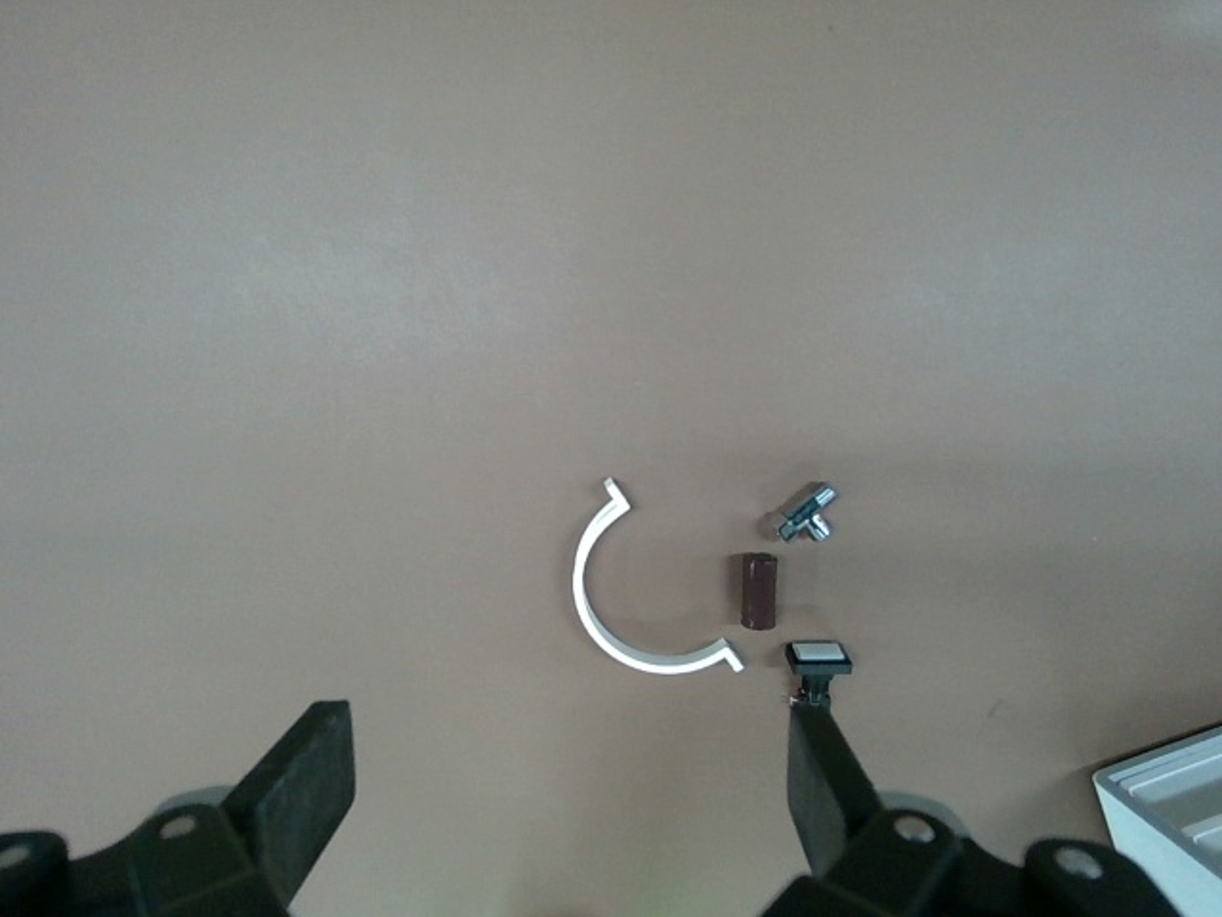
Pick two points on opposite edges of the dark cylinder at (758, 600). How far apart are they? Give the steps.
Real size ≈ 6.5 cm
Edges: (757, 629), (760, 553)
Size in the image = sqrt((760 - 757)^2 + (629 - 553)^2) = 76 px
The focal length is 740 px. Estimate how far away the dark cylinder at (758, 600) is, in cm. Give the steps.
Distance from the camera = focal length * real size / size in the image = 740 * 6.5 / 76 = 63.3 cm
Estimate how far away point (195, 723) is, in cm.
65.3
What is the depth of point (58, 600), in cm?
63.4
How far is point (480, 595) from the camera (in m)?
0.643
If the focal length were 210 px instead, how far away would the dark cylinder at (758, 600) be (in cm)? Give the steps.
Distance from the camera = focal length * real size / size in the image = 210 * 6.5 / 76 = 18.0 cm
